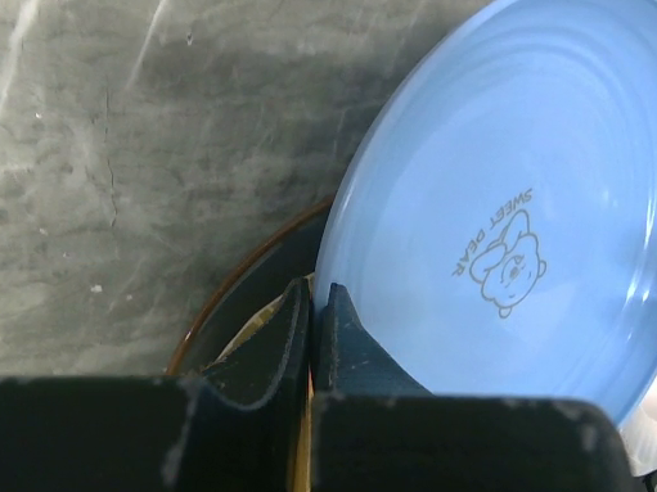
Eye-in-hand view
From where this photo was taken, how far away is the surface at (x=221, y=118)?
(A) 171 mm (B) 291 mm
(A)
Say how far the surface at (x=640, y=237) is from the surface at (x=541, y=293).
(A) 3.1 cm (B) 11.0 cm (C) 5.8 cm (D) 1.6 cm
(C)
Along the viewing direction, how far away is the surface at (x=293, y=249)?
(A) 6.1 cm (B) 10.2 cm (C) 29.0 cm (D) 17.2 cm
(D)
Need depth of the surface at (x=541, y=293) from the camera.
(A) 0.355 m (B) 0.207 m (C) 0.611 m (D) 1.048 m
(B)
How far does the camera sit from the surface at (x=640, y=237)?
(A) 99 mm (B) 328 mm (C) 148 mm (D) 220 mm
(D)
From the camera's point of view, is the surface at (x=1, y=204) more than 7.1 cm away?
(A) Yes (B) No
(A)
